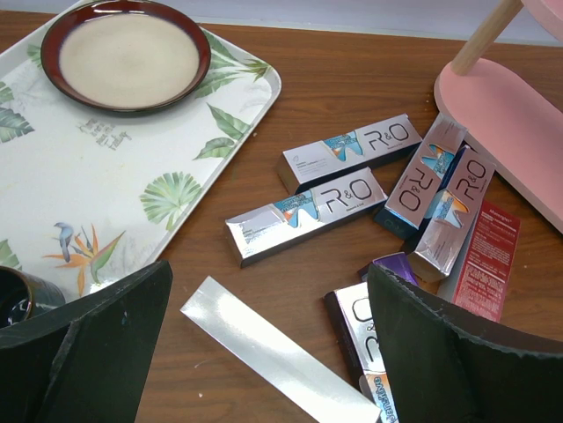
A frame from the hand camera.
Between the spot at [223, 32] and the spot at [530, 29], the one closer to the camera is the spot at [223, 32].
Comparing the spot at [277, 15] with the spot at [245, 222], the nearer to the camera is the spot at [245, 222].
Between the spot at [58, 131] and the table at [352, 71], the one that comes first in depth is the spot at [58, 131].
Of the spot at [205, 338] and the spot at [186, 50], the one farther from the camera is the spot at [186, 50].
